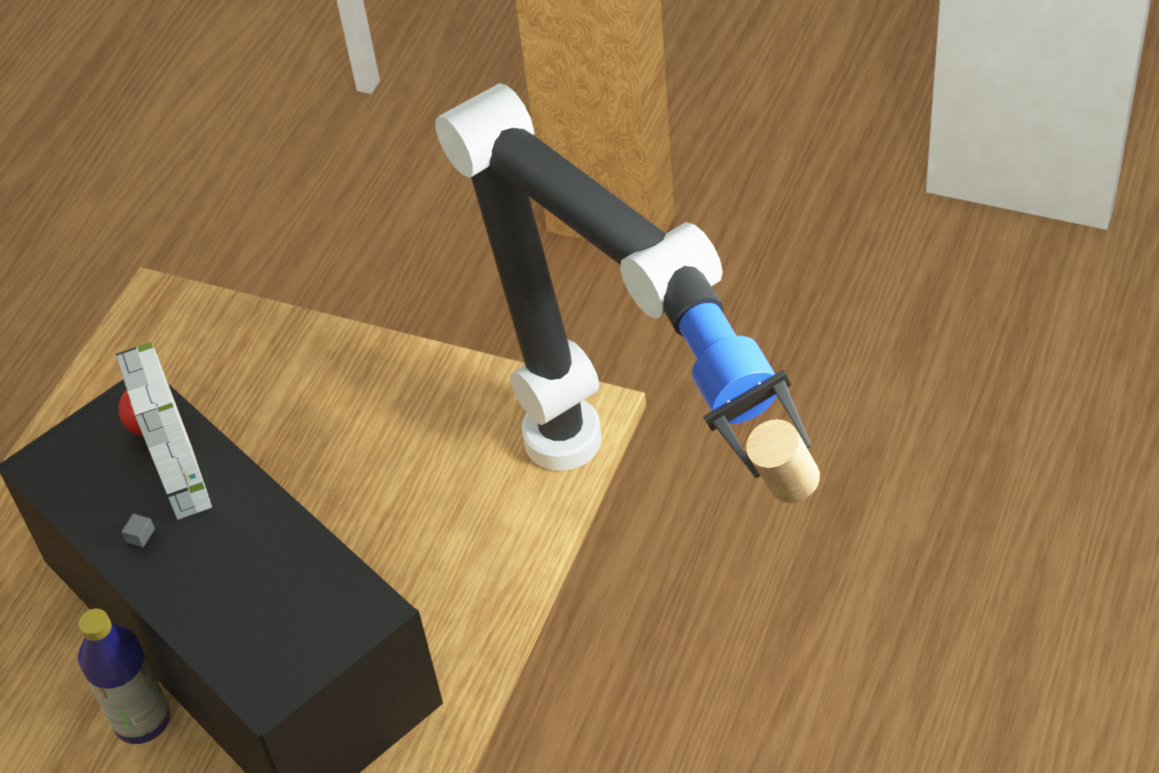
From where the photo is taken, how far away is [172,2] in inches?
159.19

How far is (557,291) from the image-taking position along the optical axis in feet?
11.269

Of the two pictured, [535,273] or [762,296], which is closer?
[535,273]

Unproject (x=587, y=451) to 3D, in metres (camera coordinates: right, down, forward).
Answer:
(0.009, 0.076, 2.289)

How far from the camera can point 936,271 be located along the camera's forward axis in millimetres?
3391

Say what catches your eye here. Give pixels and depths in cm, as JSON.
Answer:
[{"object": "block", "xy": [138, 530], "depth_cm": 204.7}, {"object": "cylinder", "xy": [782, 461], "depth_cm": 177.7}]

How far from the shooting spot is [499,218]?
206.6 cm

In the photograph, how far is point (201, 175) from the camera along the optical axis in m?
3.701

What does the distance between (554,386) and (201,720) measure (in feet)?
1.740

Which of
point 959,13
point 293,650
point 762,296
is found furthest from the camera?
point 762,296

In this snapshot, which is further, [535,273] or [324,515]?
[324,515]

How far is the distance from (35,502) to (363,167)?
5.474 feet

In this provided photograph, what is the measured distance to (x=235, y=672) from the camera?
6.390ft

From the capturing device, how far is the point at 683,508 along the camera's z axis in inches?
122.50

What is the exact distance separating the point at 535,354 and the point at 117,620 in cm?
54.1

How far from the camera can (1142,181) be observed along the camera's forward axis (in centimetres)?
348.8

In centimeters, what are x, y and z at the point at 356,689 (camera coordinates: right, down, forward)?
(-22.4, 30.4, 197.2)

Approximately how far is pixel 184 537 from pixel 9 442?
137.1 cm
